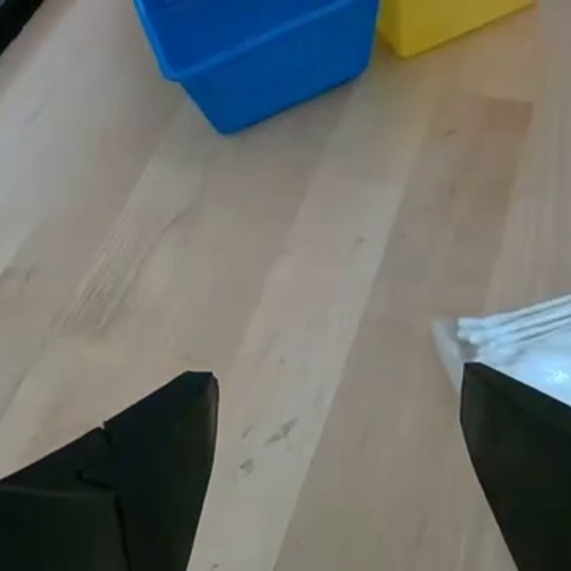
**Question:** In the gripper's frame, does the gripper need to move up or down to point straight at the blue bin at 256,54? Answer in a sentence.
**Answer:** For pointing at the blue bin at 256,54, the required vertical shift in the tool frame is up.

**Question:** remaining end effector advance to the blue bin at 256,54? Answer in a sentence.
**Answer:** The axial distance from the jaws to the blue bin at 256,54 is 16 cm.

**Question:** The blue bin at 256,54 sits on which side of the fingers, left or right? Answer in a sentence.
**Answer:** With respect to the fingers, the blue bin at 256,54 is located on the left.

